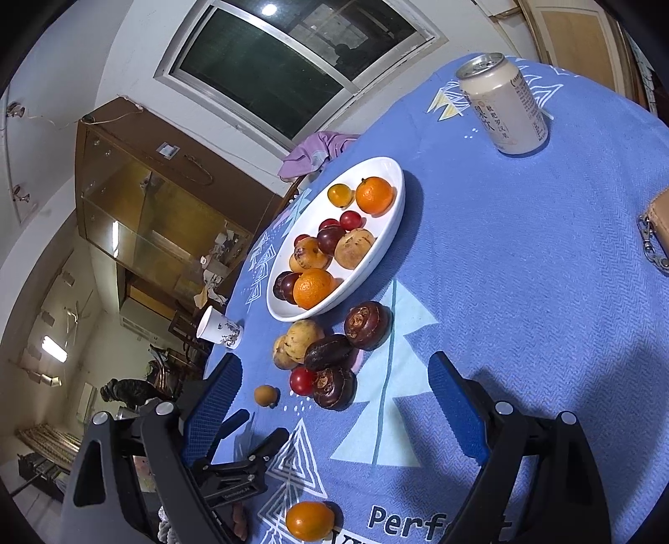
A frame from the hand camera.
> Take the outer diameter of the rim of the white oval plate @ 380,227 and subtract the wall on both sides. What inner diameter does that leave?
248 millimetres
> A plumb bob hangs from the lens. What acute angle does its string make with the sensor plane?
29°
